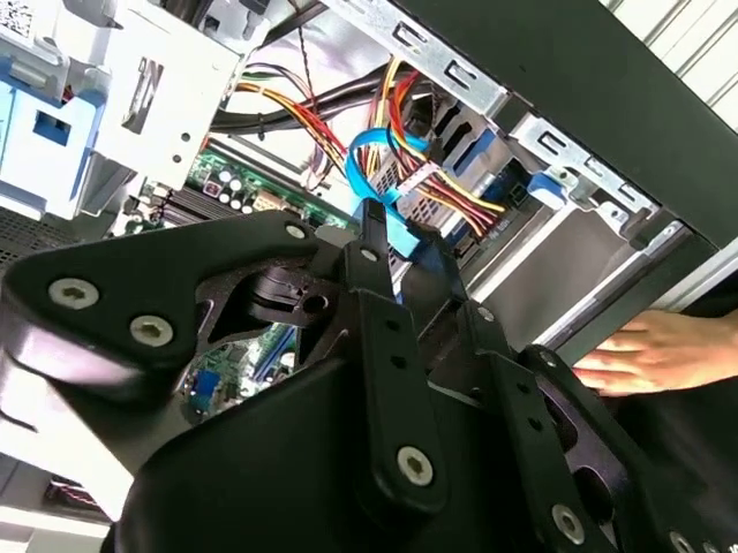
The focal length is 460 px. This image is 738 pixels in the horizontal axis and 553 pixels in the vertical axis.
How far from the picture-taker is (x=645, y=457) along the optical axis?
0.097 meters

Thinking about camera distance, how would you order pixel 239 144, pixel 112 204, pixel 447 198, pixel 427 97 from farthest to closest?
pixel 112 204
pixel 239 144
pixel 427 97
pixel 447 198

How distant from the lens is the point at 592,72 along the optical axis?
0.512 ft

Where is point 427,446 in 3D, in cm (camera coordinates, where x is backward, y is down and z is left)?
(-6.9, 2.6, -0.9)

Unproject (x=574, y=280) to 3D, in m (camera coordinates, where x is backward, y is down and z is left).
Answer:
(-0.261, 0.004, -0.119)

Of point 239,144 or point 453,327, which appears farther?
point 239,144

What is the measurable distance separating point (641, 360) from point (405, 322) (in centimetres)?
44.7

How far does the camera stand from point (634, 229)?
207 millimetres

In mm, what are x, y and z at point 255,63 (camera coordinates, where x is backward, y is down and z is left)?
(-282, -131, 70)

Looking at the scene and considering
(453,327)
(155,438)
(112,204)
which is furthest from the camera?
(112,204)

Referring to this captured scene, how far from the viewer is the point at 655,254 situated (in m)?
0.212

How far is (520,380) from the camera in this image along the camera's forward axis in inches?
3.79

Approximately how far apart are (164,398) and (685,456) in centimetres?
69.6

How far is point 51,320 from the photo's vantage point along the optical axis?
6.2cm

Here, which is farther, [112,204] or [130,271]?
[112,204]

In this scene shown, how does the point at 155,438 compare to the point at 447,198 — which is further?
the point at 447,198

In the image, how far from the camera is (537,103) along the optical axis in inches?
6.37

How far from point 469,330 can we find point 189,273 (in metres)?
0.068

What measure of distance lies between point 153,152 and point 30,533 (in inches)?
16.72

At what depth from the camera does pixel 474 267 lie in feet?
0.758

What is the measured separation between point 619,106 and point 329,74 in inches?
7.95

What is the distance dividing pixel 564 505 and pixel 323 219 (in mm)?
309

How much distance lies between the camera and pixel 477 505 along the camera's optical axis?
72 mm
